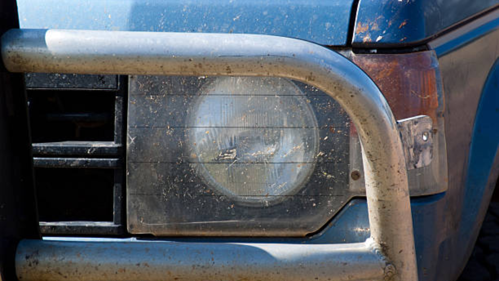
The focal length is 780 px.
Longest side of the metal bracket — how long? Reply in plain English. I make the metal bracket about 0.065 metres.
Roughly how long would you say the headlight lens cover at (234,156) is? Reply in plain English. around 0.299 metres
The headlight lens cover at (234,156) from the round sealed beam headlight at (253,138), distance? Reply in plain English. roughly 0.035 metres
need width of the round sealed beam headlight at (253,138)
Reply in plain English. roughly 0.175 metres
